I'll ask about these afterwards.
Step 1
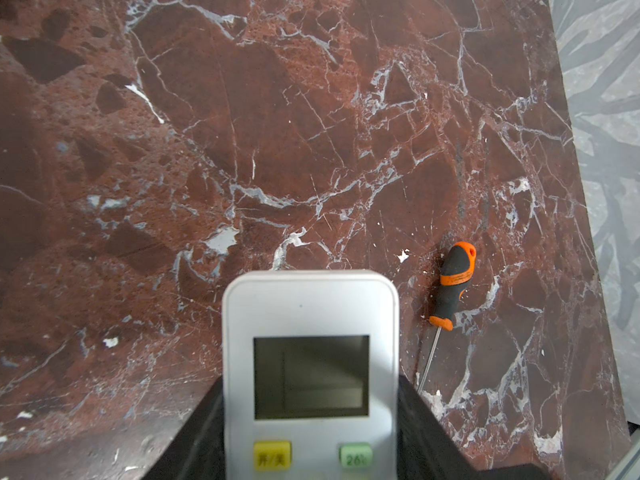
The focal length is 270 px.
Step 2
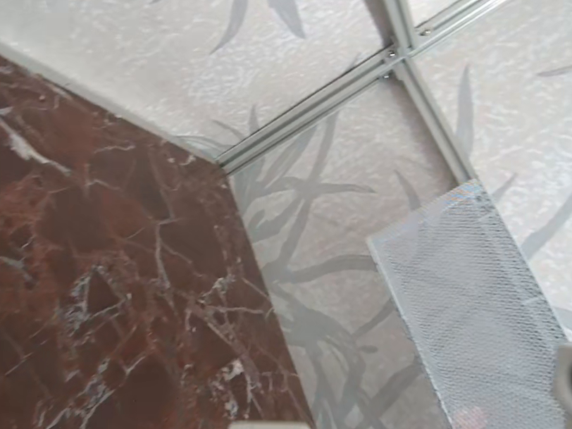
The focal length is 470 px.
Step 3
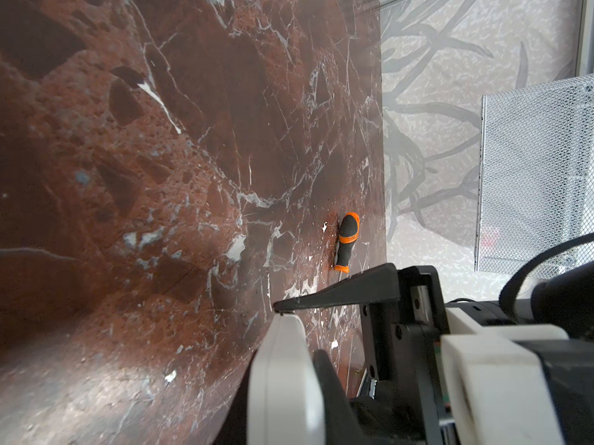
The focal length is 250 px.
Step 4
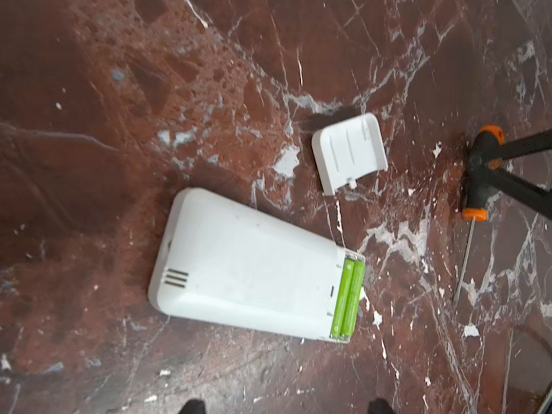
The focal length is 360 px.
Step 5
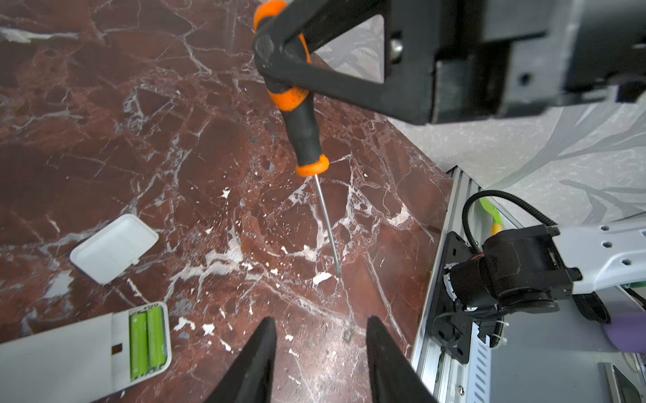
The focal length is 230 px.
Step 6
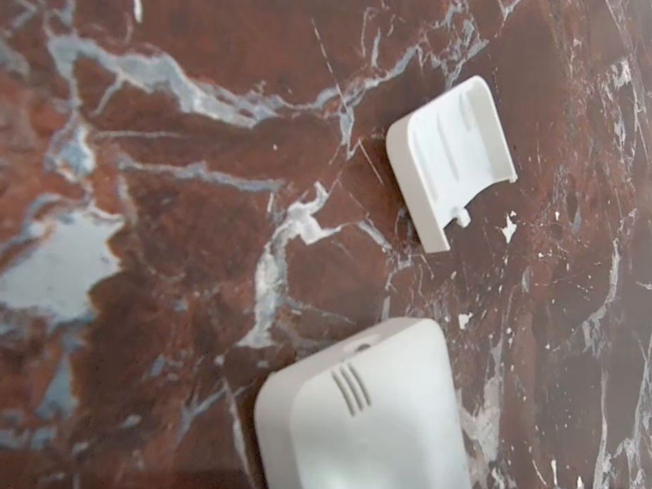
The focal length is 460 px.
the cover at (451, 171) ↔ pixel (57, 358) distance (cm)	11
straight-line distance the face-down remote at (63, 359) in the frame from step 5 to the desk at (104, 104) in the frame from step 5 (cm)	25
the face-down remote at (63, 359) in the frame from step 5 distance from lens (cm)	17
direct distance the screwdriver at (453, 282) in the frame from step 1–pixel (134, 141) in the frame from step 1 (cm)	26
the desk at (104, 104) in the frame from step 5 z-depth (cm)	27
